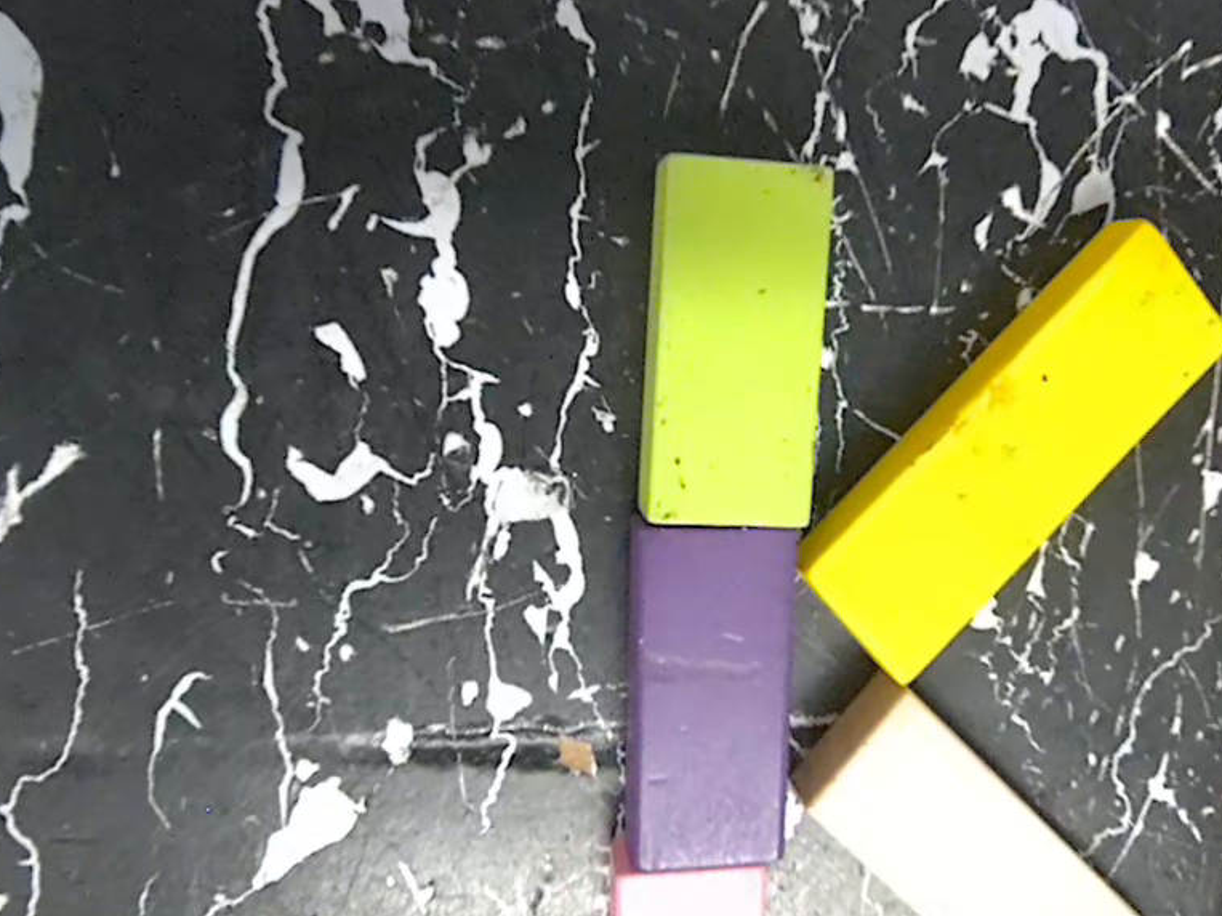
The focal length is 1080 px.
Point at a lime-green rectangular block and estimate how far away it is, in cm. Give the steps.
Position in the image: (739, 237)
Edge pixels: (648, 337), (822, 348)
Size in the image = sqrt((822 - 648)**2 + (348 - 337)**2) = 174 px
Real size ~ 3.1 cm
Depth = focal length * real size / size in the image = 1080 * 3.1 / 174 = 19.2 cm
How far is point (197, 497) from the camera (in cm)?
19.0
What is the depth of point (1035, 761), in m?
0.228
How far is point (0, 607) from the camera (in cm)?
18.6
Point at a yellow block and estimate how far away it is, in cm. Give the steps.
Position in the image: (1091, 365)
Edge pixels: (846, 623), (1184, 271)
Size in the image = sqrt((1184 - 846)**2 + (623 - 271)**2) = 488 px
Real size ~ 9.0 cm
Depth = focal length * real size / size in the image = 1080 * 9.0 / 488 = 19.9 cm
